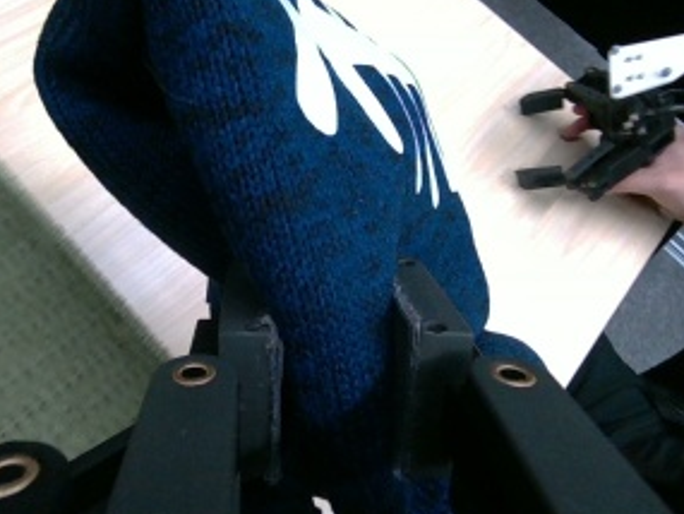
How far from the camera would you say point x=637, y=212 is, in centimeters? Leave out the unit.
57.7
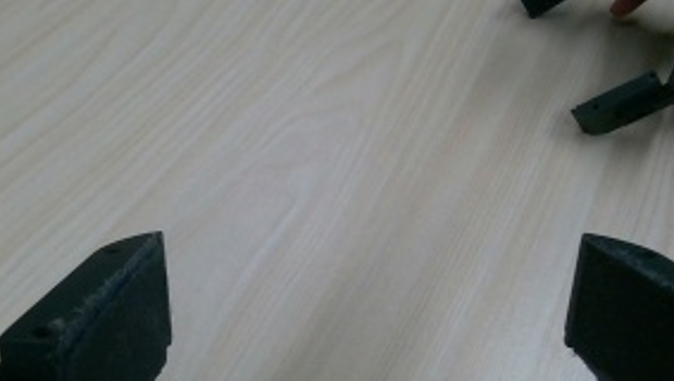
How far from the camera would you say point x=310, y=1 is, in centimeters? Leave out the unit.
32.5
